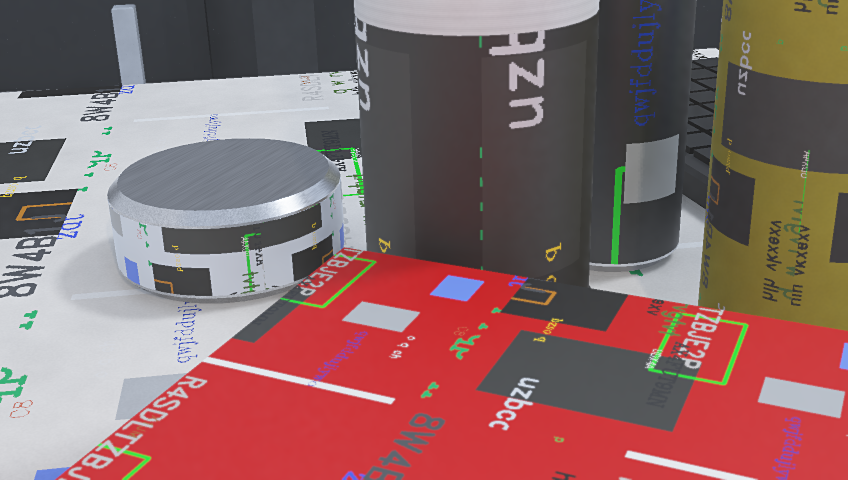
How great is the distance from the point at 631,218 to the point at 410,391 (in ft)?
0.646

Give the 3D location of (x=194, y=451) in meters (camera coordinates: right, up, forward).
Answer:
(-0.039, -0.036, 0.186)

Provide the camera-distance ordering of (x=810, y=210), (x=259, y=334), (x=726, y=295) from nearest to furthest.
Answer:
(x=259, y=334)
(x=810, y=210)
(x=726, y=295)

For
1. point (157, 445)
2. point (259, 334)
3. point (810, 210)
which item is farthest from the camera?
point (810, 210)

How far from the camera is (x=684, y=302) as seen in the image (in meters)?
0.370

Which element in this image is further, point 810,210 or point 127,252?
point 127,252

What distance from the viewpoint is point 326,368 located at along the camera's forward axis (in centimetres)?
21.0

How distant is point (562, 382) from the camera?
0.203 m

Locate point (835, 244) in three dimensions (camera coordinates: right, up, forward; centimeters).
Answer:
(10.6, -0.1, 27.8)

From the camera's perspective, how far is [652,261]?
390 millimetres

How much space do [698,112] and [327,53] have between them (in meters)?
2.928

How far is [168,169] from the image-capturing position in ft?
1.322

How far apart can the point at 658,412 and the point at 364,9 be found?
118mm

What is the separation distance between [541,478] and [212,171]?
252mm

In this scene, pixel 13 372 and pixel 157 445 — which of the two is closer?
pixel 157 445

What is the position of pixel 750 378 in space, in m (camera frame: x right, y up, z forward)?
(0.061, -0.026, 0.203)

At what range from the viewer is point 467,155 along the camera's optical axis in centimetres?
25.1

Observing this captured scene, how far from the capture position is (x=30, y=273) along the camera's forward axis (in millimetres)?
405

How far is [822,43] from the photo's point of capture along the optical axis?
26.0 cm

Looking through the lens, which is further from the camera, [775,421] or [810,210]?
[810,210]

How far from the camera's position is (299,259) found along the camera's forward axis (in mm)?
380

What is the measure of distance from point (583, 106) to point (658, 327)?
0.064 m

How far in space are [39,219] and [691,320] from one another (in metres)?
0.317
